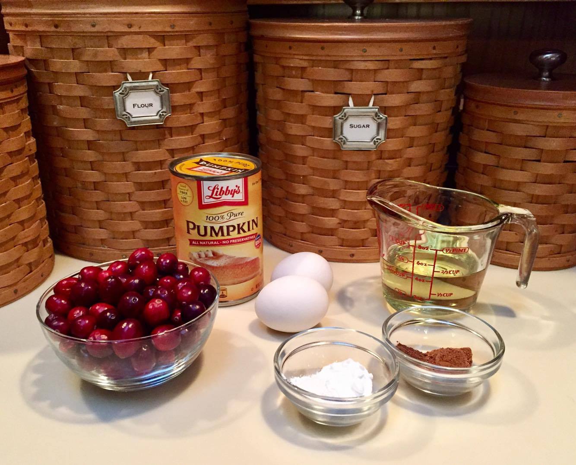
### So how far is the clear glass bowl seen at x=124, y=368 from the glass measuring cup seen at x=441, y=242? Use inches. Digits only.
11.6

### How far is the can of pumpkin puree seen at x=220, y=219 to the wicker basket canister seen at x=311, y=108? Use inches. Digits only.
5.8

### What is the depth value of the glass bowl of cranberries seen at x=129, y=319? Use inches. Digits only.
24.1

